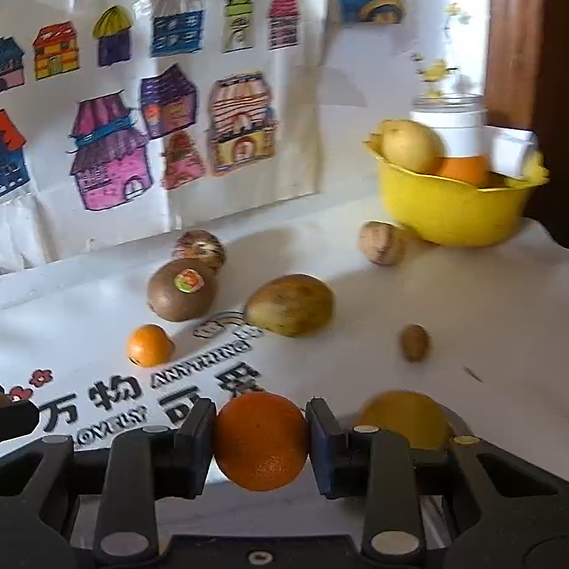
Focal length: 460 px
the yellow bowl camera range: 0.433 m
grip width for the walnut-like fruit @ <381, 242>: 0.050 m
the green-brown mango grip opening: 0.068 m
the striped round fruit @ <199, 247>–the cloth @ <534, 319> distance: 0.334 m
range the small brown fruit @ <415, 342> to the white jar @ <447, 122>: 0.237 m
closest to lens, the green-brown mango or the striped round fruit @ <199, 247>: the green-brown mango
